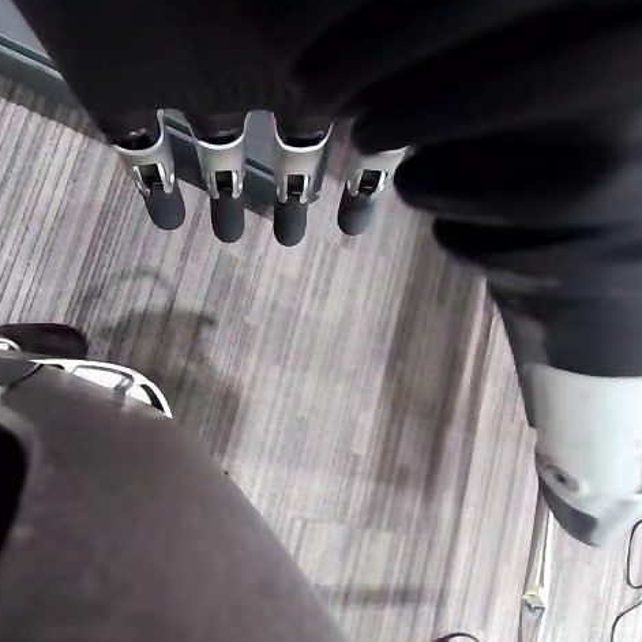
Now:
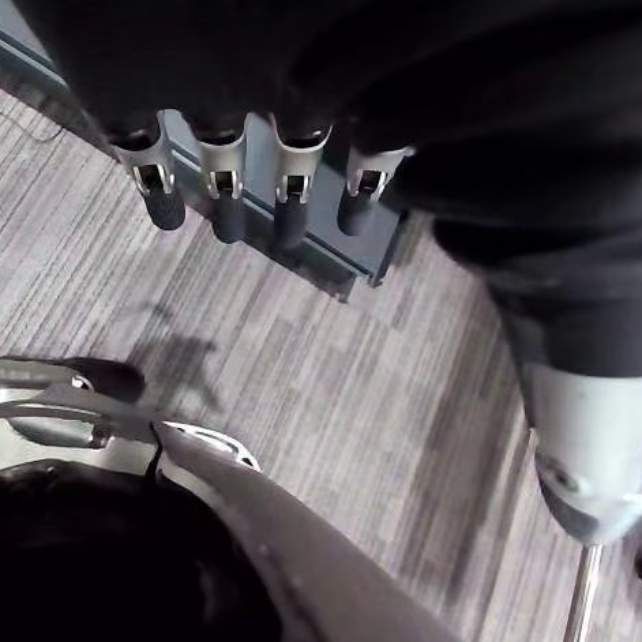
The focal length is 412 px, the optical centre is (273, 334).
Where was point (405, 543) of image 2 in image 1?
[379, 452]
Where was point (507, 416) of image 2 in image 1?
[466, 318]
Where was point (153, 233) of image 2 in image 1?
[65, 177]
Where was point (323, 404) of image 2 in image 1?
[281, 333]
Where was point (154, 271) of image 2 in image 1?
[75, 220]
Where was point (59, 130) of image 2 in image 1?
out of view
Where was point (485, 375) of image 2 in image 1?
[441, 281]
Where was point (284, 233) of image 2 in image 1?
on the gripper
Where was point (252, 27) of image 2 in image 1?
on the gripper
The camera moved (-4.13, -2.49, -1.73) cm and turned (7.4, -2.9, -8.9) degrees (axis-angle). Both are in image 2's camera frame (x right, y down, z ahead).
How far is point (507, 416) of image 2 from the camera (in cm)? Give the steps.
In image 1: (466, 318)
Lens distortion: small
Without the rotation = (466, 318) rotated by (-7.4, 2.9, 8.9) degrees = (490, 404)
Shift in x = 490 - 507 = -17 px
Pixels from centre = 490 - 273 = 217 px
Depth = (focal length * move right - pixels from centre * move ahead) / shift = (412 * (-4.13) - 217 * (-1.73)) / (-17) = (-1701.56 - (-375.41)) / (-17) = -1326.15 / (-17) = 78.0 cm
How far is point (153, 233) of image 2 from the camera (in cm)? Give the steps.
In image 1: (65, 177)
Lens distortion: small
Without the rotation = (65, 177) rotated by (-7.4, 2.9, 8.9) degrees = (120, 212)
Shift in x = 120 - 153 = -33 px
Pixels from centre = 120 - 273 = -153 px
Depth = (focal length * move right - pixels from centre * move ahead) / shift = (412 * (-4.13) - (-153) * (-1.73)) / (-33) = (-1701.56 - 264.69) / (-33) = -1966.25 / (-33) = 59.6 cm
